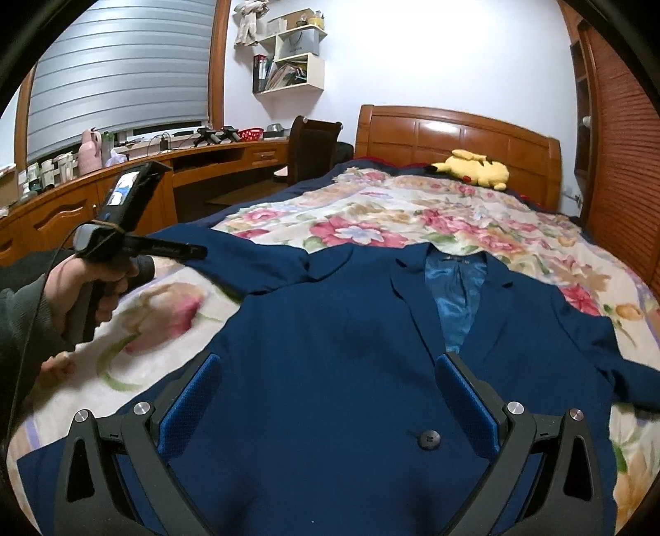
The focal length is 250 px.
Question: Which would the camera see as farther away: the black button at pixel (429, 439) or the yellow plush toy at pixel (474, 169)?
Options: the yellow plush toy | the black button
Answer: the yellow plush toy

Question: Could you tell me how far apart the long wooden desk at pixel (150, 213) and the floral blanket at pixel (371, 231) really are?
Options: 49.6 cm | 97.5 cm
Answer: 97.5 cm

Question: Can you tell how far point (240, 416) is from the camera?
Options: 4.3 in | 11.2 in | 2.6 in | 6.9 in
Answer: 6.9 in

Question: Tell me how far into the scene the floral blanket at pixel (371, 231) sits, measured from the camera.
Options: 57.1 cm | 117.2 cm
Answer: 57.1 cm

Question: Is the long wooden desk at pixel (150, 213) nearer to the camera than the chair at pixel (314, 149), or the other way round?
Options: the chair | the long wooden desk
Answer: the long wooden desk

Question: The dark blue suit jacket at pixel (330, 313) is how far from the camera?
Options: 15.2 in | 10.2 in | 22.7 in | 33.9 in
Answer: 10.2 in

